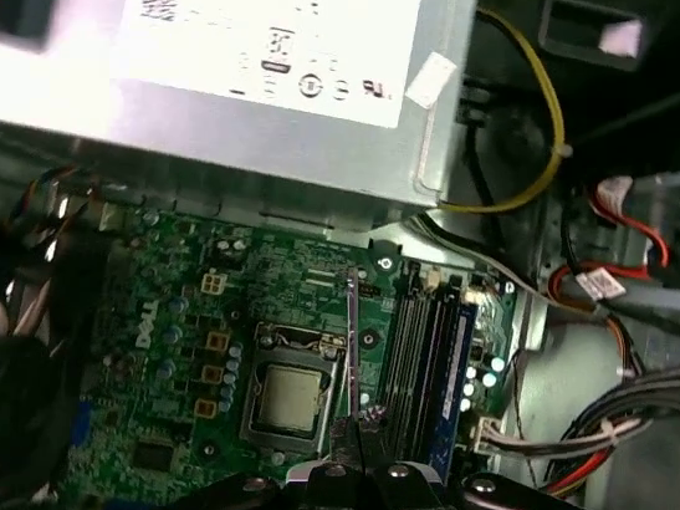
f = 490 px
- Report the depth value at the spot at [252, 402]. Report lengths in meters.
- about 0.267 meters
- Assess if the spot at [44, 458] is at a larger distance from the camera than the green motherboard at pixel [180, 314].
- no
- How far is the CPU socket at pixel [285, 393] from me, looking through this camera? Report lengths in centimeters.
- about 26.8 centimeters
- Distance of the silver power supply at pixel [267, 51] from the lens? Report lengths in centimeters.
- about 13.3 centimeters
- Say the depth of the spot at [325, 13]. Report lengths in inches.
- about 5.3 inches
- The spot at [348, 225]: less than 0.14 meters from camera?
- no
